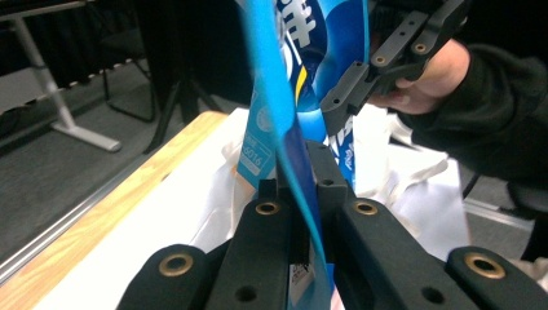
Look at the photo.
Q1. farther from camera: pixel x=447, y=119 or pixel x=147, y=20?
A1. pixel x=147, y=20

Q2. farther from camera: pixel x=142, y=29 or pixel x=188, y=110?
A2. pixel x=188, y=110

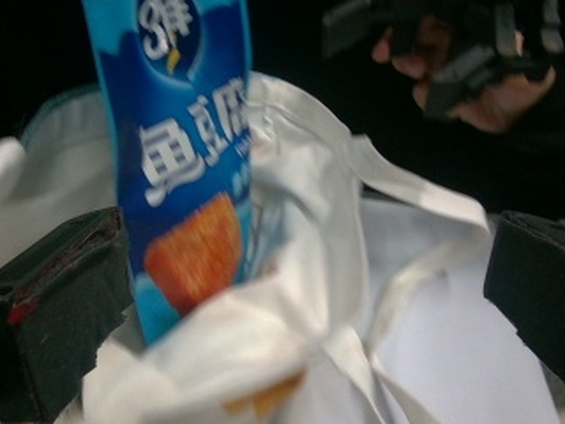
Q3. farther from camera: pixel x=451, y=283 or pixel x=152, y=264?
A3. pixel x=451, y=283

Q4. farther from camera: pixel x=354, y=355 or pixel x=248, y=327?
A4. pixel x=248, y=327

